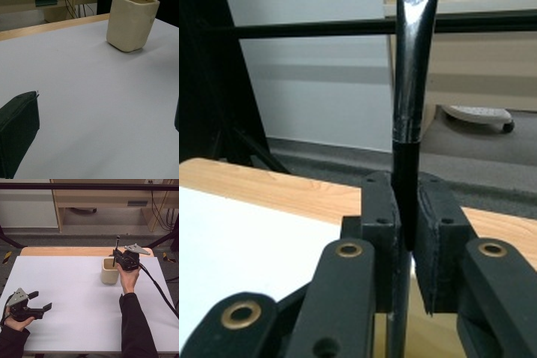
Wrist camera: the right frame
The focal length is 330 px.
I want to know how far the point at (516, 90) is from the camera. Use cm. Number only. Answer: 119.1
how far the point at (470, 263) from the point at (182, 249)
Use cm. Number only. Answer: 38.5
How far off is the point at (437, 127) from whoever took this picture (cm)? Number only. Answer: 189.9
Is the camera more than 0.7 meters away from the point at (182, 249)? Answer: No
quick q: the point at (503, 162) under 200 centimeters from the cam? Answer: Yes
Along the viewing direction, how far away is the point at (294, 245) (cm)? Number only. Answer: 35.7
